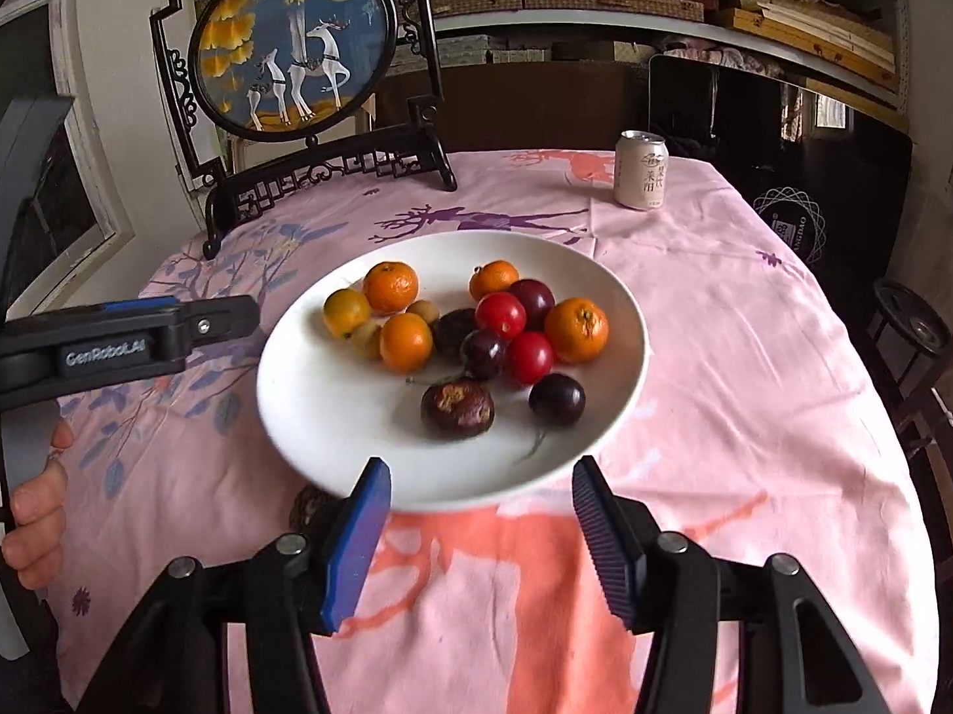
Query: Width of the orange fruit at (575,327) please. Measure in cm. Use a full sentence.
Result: The width across the orange fruit at (575,327) works out to 3.8 centimeters.
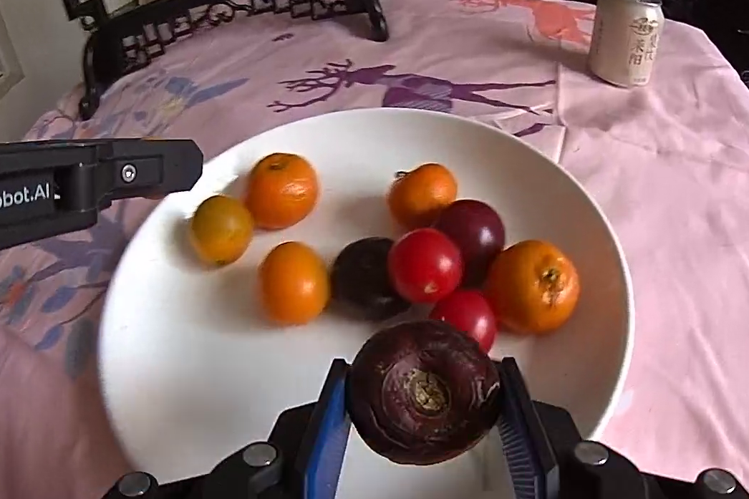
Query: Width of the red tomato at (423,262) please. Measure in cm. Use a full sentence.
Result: The width across the red tomato at (423,262) works out to 3.0 centimeters.
